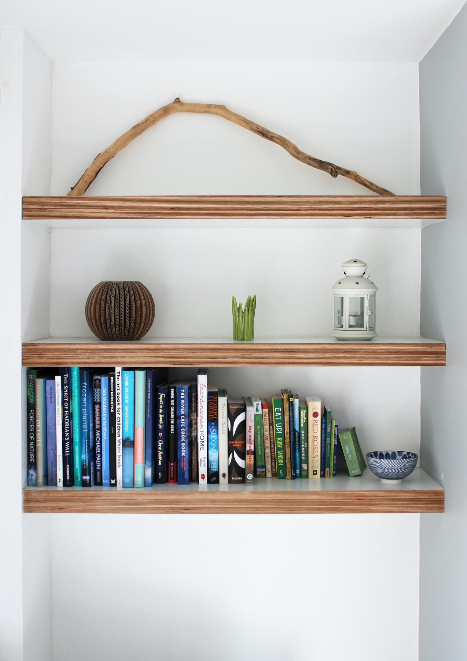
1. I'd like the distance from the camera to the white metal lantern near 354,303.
68.9in.
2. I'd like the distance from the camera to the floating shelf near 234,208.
66.1in.
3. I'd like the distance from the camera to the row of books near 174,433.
68.3in.
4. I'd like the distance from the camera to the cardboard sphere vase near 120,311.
68.4in.
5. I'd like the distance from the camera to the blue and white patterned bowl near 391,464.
67.1in.
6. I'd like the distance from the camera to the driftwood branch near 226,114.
73.1in.
